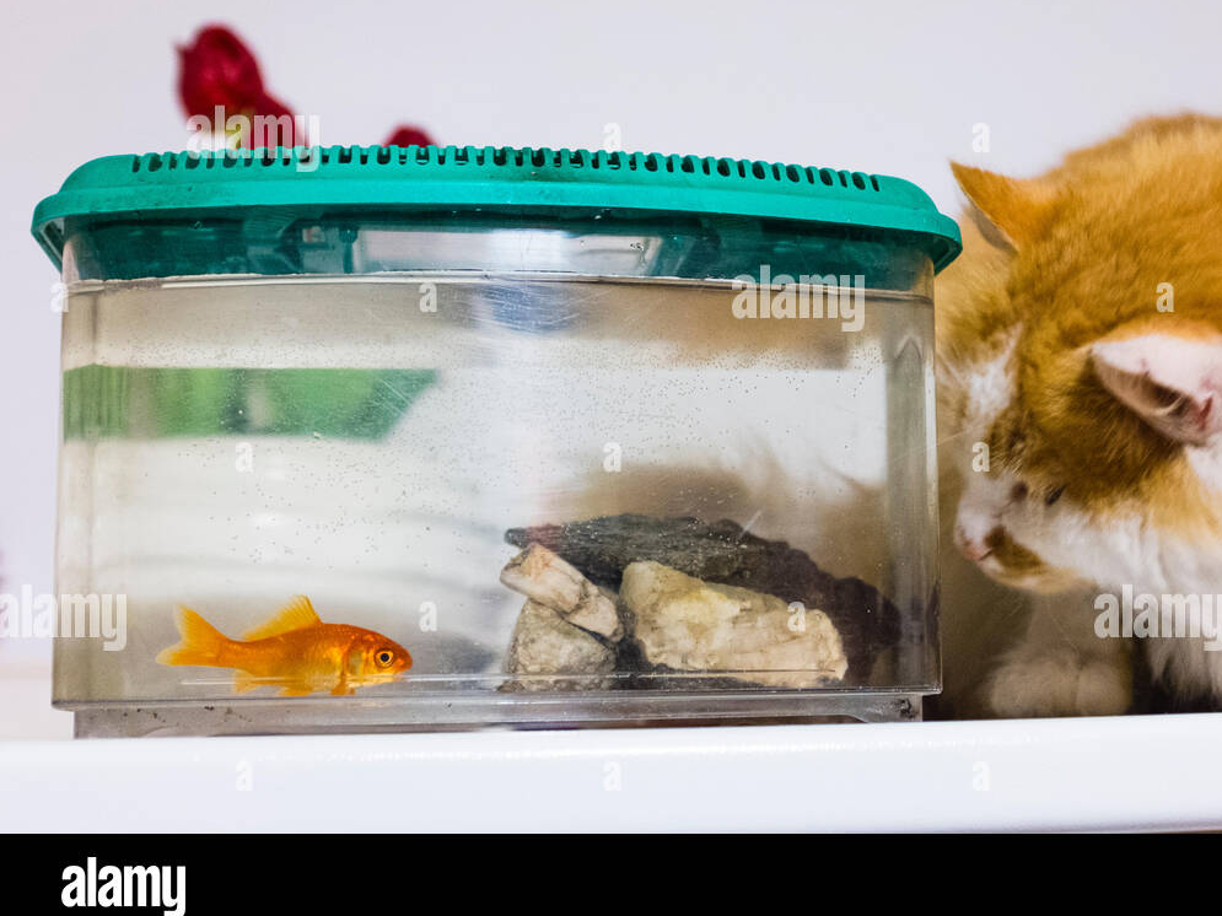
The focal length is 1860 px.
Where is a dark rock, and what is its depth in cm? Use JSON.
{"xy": [725, 566], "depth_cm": 61.7}
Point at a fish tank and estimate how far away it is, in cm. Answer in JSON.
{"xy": [494, 440], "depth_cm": 60.1}
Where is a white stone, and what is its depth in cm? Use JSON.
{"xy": [728, 629], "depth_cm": 61.0}
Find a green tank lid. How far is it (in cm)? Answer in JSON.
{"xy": [488, 192], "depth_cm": 59.8}
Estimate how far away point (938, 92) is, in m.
0.927
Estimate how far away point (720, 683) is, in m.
0.609
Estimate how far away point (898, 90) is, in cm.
92.5
